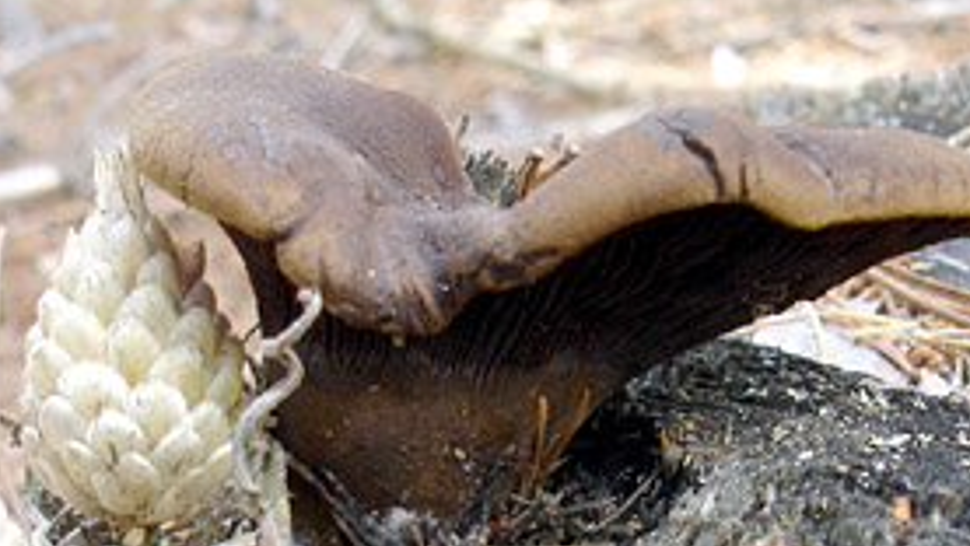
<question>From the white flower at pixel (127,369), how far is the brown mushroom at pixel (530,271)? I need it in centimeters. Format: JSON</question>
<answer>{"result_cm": 4.9}</answer>
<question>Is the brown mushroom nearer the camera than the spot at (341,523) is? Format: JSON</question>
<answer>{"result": true}</answer>
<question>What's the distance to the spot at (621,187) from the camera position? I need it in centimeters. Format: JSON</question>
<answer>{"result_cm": 18.8}</answer>
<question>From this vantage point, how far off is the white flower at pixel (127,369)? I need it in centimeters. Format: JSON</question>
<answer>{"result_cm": 19.6}</answer>
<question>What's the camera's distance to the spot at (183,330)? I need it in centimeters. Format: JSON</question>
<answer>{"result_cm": 19.9}</answer>
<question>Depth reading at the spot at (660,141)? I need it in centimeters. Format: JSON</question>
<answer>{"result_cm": 18.7}</answer>
